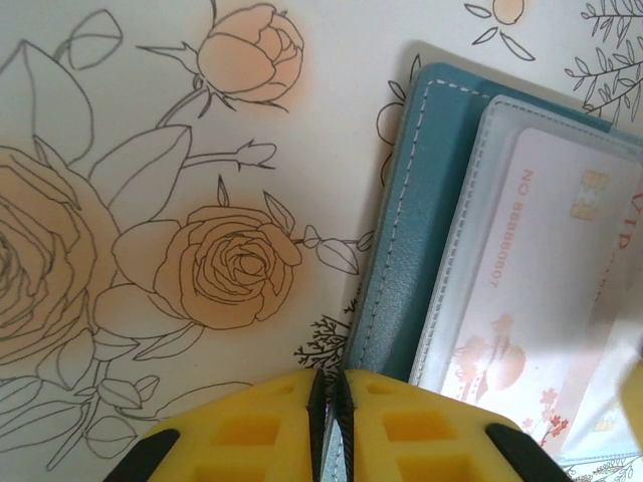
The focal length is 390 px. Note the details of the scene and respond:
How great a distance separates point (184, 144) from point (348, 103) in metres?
0.03

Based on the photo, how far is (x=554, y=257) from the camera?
0.311 feet

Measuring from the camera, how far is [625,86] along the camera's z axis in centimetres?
10.3

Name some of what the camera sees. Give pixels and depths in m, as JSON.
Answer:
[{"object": "bench", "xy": [332, 60], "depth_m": 0.075}, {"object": "teal card holder", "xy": [402, 241], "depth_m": 0.086}]

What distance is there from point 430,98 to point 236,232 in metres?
0.05

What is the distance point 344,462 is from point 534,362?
56 millimetres

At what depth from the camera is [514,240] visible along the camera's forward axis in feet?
0.29

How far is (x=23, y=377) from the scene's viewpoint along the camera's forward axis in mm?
70

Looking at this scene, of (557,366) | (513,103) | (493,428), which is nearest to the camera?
(493,428)

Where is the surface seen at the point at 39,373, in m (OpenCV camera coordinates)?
(-0.052, 0.024, 0.071)

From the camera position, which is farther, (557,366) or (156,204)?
(557,366)

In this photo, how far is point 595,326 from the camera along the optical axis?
4.18 inches

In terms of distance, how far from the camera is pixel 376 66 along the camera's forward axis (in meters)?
0.08

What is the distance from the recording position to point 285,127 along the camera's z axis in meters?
0.07

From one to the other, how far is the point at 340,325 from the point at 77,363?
53 millimetres

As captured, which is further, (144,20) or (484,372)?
(484,372)

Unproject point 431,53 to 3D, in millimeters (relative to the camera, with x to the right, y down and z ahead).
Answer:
(22, -39, 82)

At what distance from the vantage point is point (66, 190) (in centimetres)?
6.5
